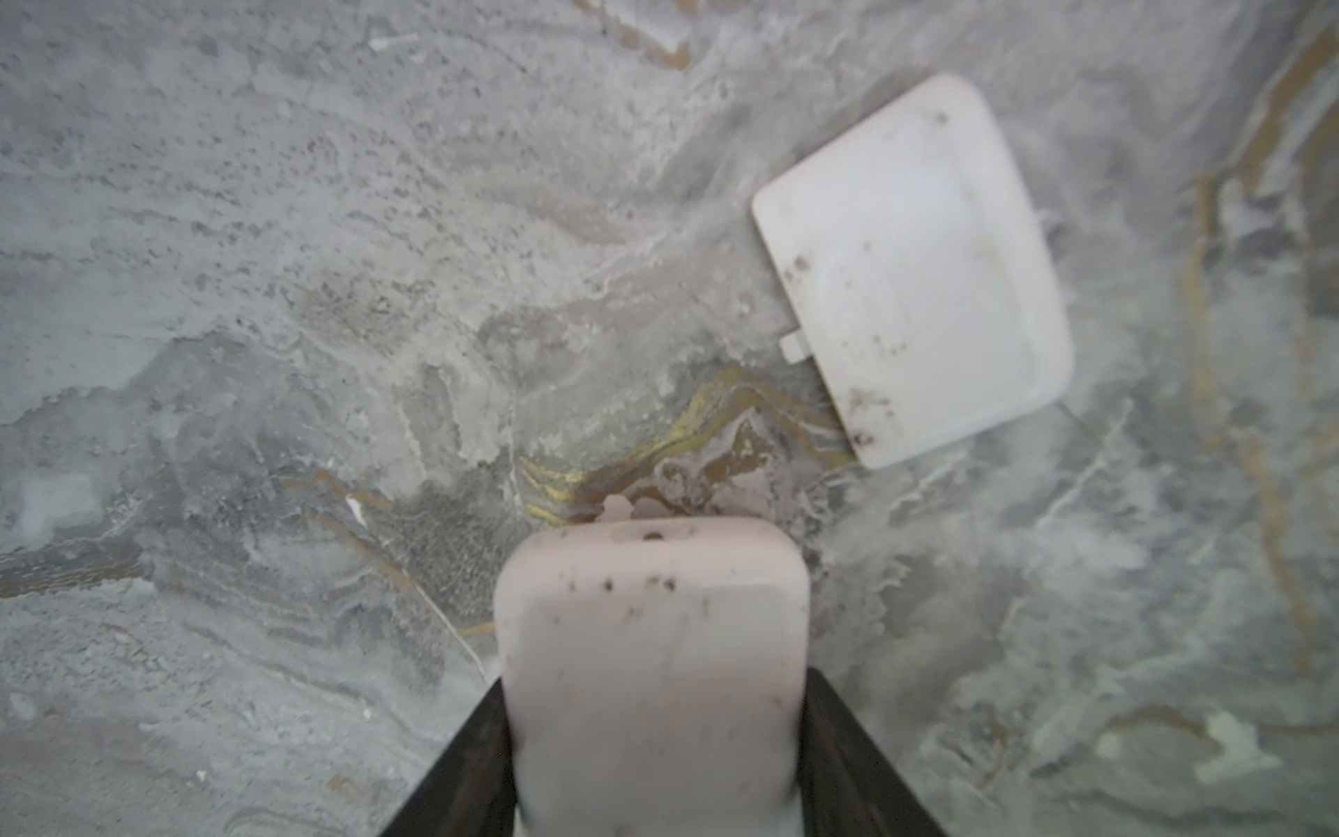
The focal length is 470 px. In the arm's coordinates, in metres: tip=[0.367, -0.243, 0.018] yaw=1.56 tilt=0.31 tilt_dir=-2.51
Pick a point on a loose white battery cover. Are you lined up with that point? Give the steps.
Loose white battery cover: pixel (913, 268)
Spot straight below the gripper: (650, 703)
Offset right in the image ≈ 0.041 m
Offset up in the image ≈ 0.077 m
Image right, in the arm's axes = (cos(yaw), sin(yaw)) = (cos(1.56), sin(1.56)) = (0.011, 1.000)
Image up, in the arm's axes = (-sin(yaw), cos(yaw)) = (-1.000, 0.011)
Move = offset right × image right + offset up × image up = 0.041 × (0.011, 1.000) + 0.077 × (-1.000, 0.011) = (-0.077, 0.042) m
New position = tip + move = (0.367, -0.243) + (-0.077, 0.042) = (0.290, -0.201) m
Distance to move = √((-0.077)² + 0.042²) = 0.088 m
Lined up (within 0.02 m)? 0.088 ≥ 0.02, so no
